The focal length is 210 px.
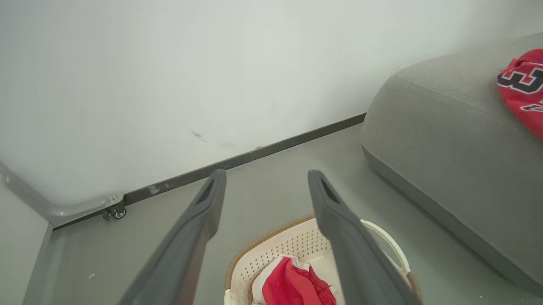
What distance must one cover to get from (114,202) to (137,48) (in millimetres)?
481

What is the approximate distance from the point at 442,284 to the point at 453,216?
0.550 ft

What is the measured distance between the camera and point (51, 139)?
0.52m

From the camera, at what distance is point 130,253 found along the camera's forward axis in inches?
23.21

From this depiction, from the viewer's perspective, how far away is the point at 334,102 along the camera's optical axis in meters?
0.85

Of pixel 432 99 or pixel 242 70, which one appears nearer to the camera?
pixel 432 99

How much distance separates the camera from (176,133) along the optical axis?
2.155ft

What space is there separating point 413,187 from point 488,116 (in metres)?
0.24

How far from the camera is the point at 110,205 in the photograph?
649 millimetres

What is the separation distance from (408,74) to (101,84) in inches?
30.96

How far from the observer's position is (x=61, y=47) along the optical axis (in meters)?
0.43

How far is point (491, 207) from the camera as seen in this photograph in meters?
0.39

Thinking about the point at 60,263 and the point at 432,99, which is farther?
the point at 60,263

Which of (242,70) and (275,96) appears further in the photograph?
(275,96)

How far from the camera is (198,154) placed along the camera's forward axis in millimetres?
736

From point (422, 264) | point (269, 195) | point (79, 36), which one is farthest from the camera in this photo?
point (269, 195)

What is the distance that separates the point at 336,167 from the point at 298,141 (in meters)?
0.20

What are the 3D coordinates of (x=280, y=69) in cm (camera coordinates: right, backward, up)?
(2.9, -66.7, 30.5)

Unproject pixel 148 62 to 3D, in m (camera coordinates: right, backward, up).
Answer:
(-0.318, -0.517, 0.257)

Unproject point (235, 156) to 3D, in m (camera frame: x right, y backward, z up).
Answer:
(-0.144, -0.809, 0.020)

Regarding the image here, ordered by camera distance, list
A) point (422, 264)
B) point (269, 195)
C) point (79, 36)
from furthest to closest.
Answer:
point (269, 195) → point (422, 264) → point (79, 36)

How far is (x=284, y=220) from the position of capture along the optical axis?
63.8cm

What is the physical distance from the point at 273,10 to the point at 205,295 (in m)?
0.77
